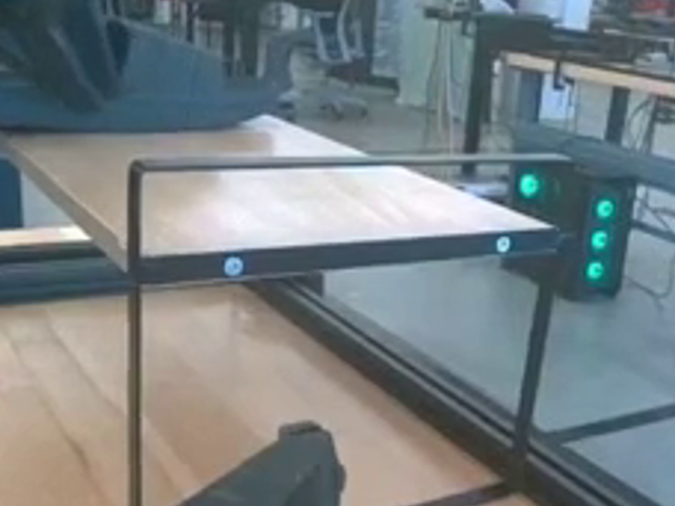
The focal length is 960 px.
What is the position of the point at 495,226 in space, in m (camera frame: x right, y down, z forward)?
(0.075, -0.012, 0.441)

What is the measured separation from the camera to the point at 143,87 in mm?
574

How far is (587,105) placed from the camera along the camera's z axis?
388.7 centimetres

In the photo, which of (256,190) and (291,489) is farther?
(256,190)

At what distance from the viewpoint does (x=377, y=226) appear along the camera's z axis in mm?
425

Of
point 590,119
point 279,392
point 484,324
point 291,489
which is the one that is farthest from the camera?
point 590,119

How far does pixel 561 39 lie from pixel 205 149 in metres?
3.14

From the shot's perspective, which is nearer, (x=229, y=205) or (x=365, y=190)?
(x=229, y=205)

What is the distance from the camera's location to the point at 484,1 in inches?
143.30

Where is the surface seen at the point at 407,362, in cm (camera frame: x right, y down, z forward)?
(4.8, 7.3, 63.0)

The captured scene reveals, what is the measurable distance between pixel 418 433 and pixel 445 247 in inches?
7.15

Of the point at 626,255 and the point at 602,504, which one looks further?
the point at 626,255

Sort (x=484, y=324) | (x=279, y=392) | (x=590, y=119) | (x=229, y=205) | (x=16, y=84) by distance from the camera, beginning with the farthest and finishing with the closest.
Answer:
(x=590, y=119), (x=484, y=324), (x=279, y=392), (x=16, y=84), (x=229, y=205)

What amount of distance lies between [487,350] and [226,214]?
2.56 metres

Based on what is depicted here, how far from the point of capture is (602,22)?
11.536ft

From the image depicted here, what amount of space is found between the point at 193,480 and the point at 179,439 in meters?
0.05

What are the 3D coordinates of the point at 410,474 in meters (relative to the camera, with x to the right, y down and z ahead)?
(0.040, 0.121, 0.513)

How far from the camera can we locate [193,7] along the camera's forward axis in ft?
13.06

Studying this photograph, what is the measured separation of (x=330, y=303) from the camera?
0.75 metres

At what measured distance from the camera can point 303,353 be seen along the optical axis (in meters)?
0.68

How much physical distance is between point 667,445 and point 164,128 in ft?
6.83

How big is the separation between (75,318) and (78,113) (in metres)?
0.21

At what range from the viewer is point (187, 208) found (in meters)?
0.43
